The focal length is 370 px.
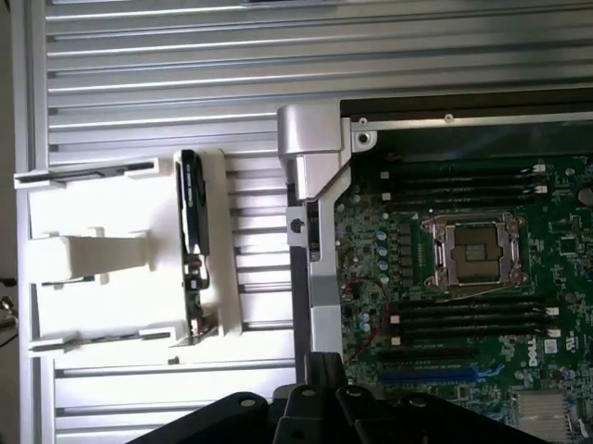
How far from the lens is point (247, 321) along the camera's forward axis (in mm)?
378

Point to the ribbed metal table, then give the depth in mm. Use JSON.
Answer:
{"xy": [158, 83], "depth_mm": 392}

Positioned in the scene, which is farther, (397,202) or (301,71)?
(301,71)

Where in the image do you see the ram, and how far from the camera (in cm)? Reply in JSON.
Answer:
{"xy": [473, 329], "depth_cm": 35.3}

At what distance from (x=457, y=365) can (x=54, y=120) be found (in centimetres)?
49.1

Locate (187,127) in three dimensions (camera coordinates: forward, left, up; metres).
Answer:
(0.389, 0.116, 0.106)

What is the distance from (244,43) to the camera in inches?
15.40

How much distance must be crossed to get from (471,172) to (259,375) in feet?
0.967

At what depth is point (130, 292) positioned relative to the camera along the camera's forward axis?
37.1 centimetres

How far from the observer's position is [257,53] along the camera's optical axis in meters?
0.390

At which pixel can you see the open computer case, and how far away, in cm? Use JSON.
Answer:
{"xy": [314, 139], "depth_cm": 21.2}

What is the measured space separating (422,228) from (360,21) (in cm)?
23.2

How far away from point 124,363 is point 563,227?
0.467 metres

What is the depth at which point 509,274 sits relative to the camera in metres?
0.350

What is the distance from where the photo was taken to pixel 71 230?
0.376 metres

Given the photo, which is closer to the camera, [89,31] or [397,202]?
[397,202]

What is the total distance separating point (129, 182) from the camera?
377 millimetres

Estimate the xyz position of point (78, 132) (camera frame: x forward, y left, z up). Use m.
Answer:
(0.391, 0.235, 0.101)

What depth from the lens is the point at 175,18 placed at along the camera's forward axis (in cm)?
39.5

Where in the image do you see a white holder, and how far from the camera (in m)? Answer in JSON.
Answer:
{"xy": [112, 254], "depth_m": 0.309}
